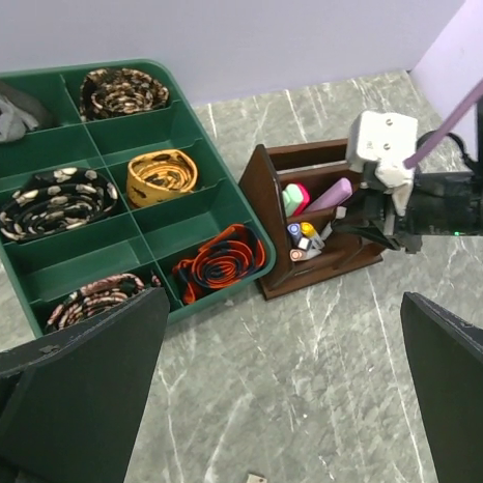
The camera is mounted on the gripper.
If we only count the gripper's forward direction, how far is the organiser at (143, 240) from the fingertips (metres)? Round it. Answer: 0.19 meters
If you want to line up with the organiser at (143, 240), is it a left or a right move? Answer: left
